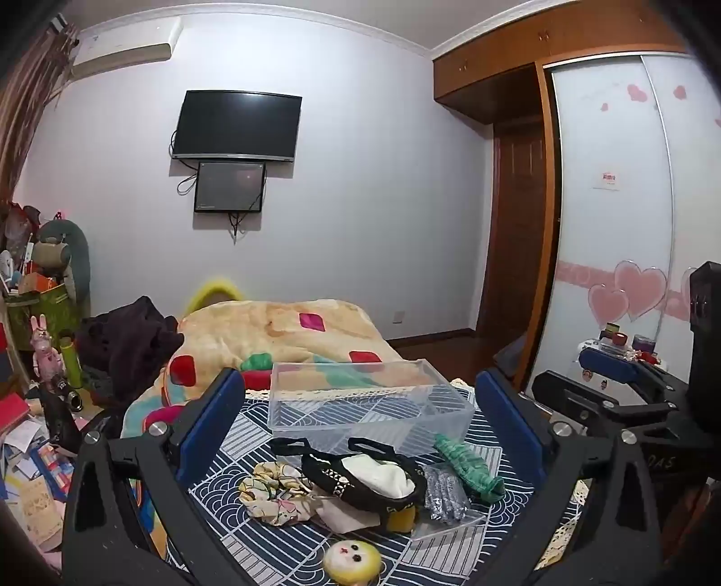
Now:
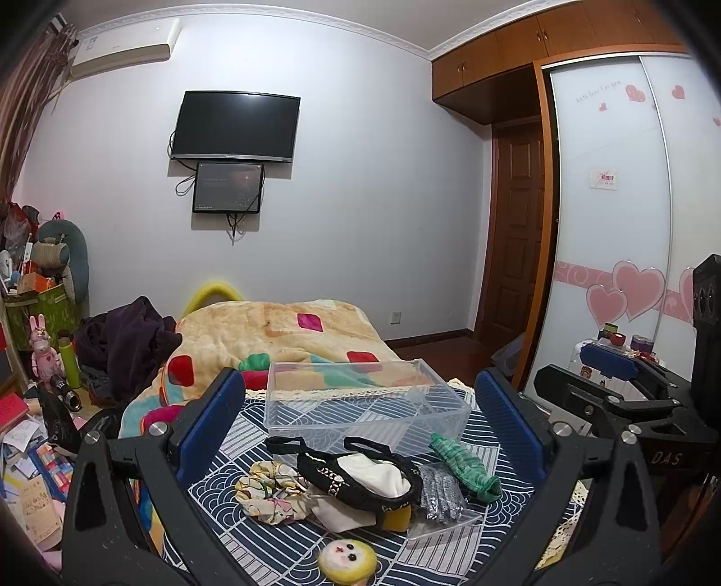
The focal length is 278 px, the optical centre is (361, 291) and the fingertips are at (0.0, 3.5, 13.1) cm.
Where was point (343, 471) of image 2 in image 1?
[348, 472]
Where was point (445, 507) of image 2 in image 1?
[449, 507]
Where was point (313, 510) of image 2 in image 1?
[317, 511]
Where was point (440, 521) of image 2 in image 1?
[443, 521]
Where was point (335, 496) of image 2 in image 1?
[340, 497]
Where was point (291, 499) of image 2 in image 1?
[295, 500]
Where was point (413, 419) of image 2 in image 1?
[416, 420]
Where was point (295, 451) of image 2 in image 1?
[300, 452]
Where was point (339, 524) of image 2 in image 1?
[343, 525]
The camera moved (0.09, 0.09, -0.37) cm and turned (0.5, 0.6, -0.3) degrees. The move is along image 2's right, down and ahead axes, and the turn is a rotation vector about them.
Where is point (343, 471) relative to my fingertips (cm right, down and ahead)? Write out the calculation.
Match in image 1: (348, 472)
Lens distortion: too large to triangulate
Depth by eye ≈ 20.7 cm
Right of the camera ≈ -1.5 cm
Down from the camera ≈ 15.7 cm
Offset = (right, down, depth) - fingertips = (-1.5, 15.7, 20.7) - (0.0, 3.5, 13.1) = (-1.5, 12.2, 7.6) cm
If I closed now, would that point be between the fingertips? no
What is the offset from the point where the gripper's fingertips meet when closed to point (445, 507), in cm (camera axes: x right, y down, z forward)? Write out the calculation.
Match in image 1: (449, 507)
Lens distortion: too large to triangulate
Depth by eye ≈ 20.5 cm
Right of the camera ≈ 8.4 cm
Down from the camera ≈ 21.5 cm
Offset = (right, down, depth) - fingertips = (8.4, 21.5, 20.5) - (0.0, 3.5, 13.1) = (8.4, 18.0, 7.4) cm
If I closed now, would that point be between the fingertips? no
